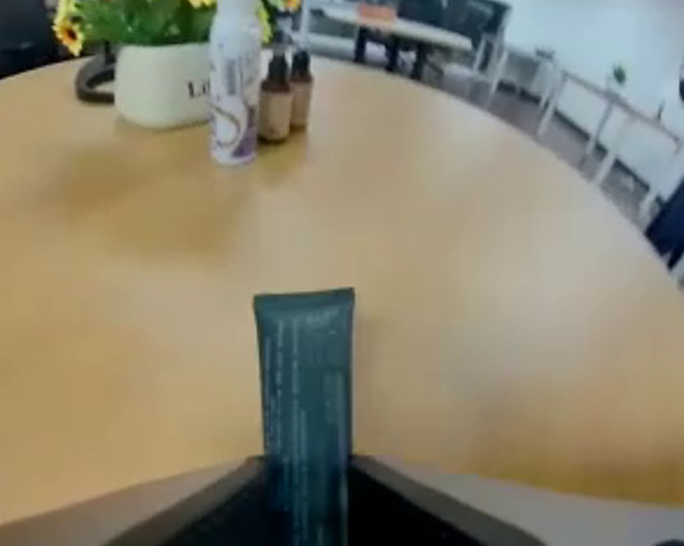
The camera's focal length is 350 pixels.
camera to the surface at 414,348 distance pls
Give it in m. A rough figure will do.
Roughly 0.18 meters.
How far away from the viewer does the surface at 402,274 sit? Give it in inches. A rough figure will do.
Roughly 9 inches.
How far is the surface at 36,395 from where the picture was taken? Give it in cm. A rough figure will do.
Roughly 11 centimeters.
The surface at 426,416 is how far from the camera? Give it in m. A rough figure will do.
Roughly 0.16 meters.
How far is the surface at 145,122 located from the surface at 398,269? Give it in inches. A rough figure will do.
Roughly 11 inches.
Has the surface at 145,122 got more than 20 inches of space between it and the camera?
Nope.
